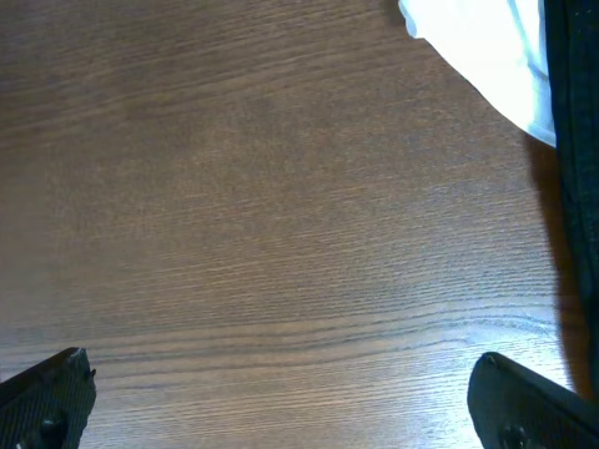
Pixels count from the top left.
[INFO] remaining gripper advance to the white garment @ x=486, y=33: 180mm
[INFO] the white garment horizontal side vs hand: Right
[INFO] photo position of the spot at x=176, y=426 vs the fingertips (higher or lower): Lower
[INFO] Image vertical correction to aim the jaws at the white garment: Up
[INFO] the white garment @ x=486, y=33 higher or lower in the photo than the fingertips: Higher
